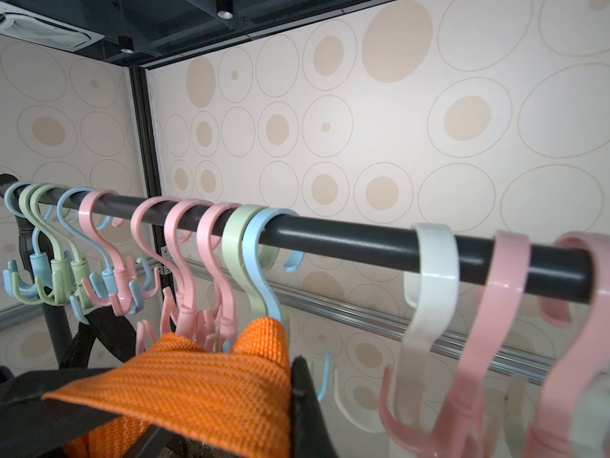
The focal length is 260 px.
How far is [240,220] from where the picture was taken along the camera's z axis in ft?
0.466

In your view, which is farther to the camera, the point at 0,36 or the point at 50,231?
the point at 0,36

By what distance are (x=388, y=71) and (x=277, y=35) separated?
0.227 metres

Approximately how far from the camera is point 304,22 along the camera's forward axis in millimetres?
464

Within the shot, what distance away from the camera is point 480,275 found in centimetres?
10.2

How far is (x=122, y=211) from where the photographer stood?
19.9cm

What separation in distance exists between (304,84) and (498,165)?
0.344m

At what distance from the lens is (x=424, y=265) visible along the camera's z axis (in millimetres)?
105

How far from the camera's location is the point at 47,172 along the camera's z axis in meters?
0.534

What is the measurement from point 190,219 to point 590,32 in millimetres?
494

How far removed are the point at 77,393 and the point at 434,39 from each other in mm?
517

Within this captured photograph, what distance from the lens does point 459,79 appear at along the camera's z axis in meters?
0.389

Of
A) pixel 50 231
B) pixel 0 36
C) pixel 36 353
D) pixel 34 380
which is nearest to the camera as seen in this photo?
pixel 34 380

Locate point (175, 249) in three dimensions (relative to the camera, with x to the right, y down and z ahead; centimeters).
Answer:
(-8.6, 1.3, 16.4)

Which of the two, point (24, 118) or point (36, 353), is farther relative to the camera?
point (36, 353)

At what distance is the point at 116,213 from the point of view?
8.00 inches

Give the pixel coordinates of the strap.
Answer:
[200, 388]

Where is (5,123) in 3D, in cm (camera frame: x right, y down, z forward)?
(-59.6, -19.5, 46.7)
